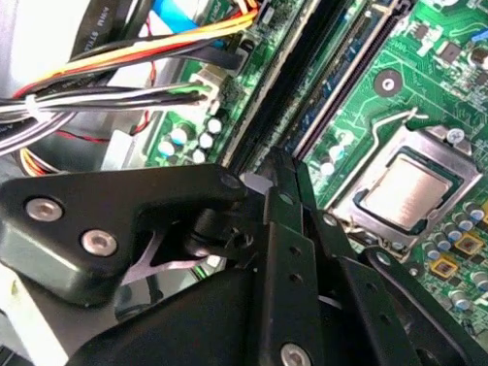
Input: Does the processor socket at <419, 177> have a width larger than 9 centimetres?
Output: No
